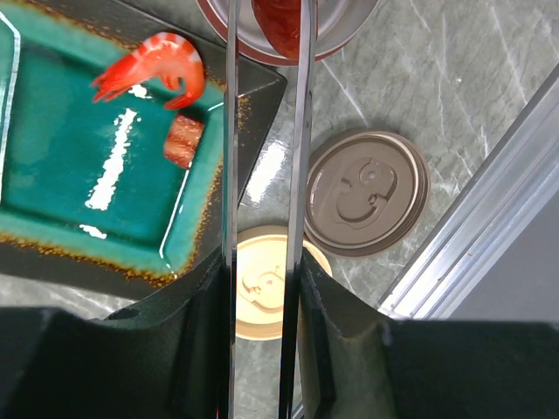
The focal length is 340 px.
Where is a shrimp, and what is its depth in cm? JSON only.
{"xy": [153, 70], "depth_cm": 21.2}
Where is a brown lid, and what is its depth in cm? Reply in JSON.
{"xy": [367, 192], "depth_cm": 30.2}
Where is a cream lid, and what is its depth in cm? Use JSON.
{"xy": [262, 292], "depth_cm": 32.6}
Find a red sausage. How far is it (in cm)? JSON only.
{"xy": [279, 26], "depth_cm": 14.8}
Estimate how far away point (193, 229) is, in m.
0.274
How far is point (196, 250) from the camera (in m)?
0.279
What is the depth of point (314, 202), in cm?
29.3
